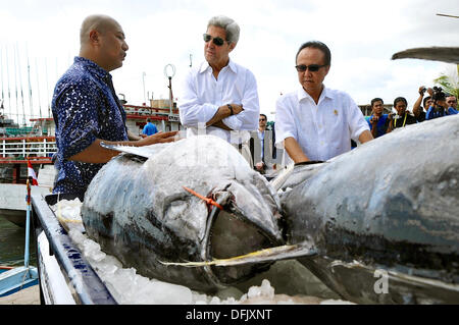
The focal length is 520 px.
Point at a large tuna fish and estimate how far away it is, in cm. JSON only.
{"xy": [182, 217], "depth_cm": 141.1}
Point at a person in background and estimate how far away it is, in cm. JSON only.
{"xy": [91, 108], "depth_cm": 224.3}
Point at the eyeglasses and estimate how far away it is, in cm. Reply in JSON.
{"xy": [308, 67], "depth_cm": 260.4}
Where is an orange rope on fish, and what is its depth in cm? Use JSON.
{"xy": [204, 199], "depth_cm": 139.8}
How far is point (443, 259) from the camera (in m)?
1.137
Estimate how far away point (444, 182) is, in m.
1.160
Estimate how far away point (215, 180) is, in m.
1.449
